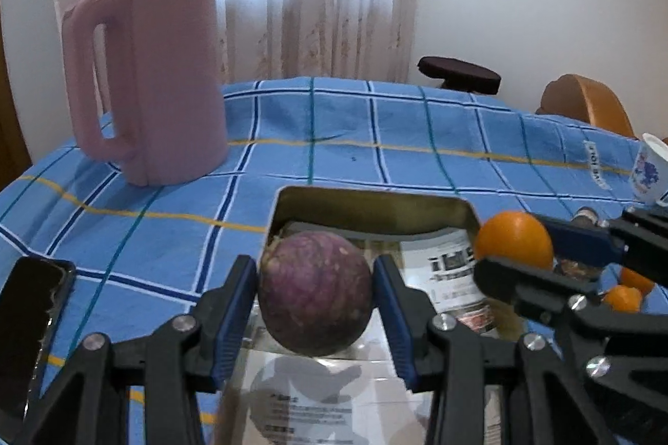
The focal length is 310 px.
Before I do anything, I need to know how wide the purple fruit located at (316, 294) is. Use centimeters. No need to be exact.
Probably around 4 cm.
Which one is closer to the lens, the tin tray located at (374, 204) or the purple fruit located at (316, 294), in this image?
The purple fruit, by the look of it.
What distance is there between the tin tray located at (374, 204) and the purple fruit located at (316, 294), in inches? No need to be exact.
About 6 in.
